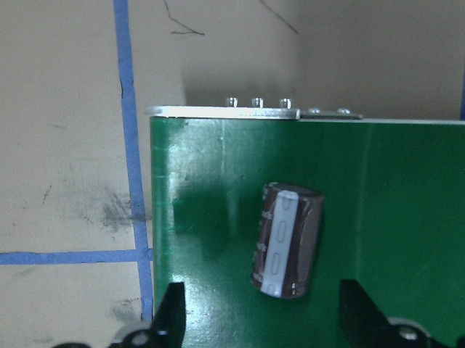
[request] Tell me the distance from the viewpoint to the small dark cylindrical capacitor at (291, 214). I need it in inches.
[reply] 7.0 inches.
